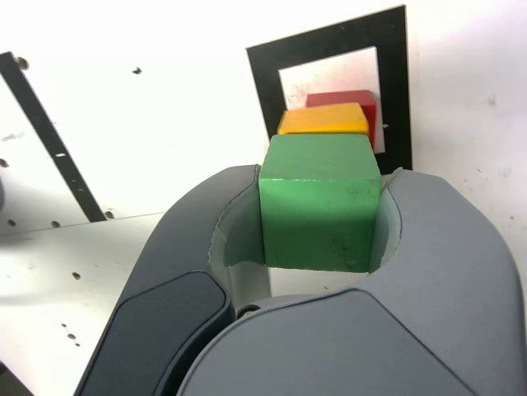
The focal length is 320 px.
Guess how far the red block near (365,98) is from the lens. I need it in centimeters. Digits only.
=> 19.7
